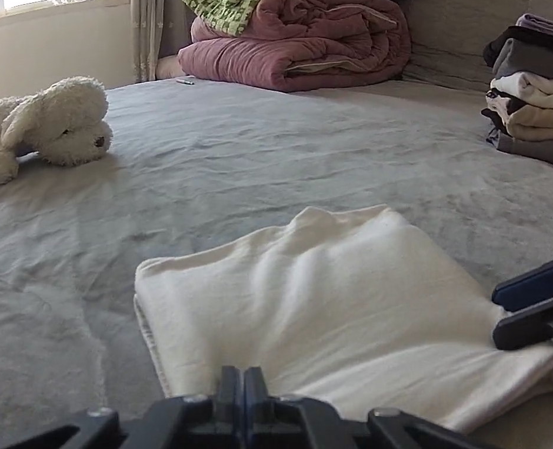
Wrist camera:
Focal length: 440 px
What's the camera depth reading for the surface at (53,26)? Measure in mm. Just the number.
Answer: 2067
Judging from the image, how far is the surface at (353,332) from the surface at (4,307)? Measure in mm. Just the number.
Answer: 204
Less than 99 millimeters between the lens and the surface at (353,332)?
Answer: nope
